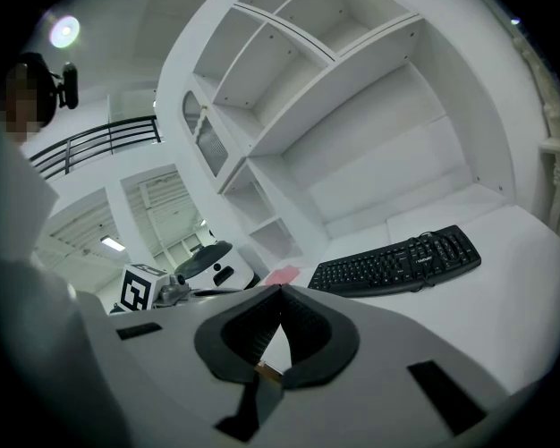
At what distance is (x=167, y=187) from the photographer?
7.010ft

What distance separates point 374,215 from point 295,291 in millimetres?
576

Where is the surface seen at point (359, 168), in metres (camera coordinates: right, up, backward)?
(0.321, 0.225, -0.478)

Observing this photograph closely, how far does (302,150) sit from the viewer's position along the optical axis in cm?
57.4

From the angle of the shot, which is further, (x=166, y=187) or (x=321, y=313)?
(x=166, y=187)

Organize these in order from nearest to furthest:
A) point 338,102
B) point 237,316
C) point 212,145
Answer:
1. point 237,316
2. point 338,102
3. point 212,145

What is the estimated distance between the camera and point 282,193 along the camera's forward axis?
21.07 inches

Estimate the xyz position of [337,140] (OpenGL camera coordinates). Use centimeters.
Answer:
(23.5, 34.0, -47.4)

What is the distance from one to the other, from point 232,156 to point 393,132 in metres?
0.620

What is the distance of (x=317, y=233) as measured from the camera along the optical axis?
608 millimetres

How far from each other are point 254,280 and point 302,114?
113.1 centimetres

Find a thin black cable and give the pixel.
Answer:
(431, 248)

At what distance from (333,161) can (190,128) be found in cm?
78.6

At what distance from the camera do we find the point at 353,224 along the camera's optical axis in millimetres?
579

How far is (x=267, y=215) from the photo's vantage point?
812 millimetres

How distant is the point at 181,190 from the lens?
2.572 m

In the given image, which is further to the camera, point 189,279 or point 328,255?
point 189,279

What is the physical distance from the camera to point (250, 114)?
57.5cm
